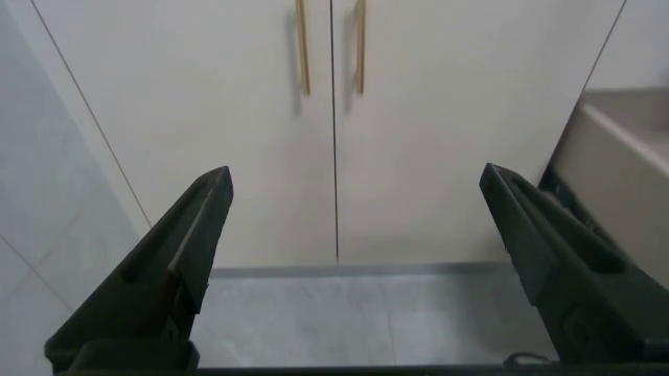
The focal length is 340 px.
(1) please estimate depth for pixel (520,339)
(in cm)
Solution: approx. 82.5 cm
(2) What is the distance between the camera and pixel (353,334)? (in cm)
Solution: approx. 85.6 cm
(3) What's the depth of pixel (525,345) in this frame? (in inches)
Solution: approx. 32.0 in
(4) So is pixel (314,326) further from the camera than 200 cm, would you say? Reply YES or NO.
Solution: NO
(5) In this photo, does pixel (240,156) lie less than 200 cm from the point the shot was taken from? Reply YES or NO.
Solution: YES
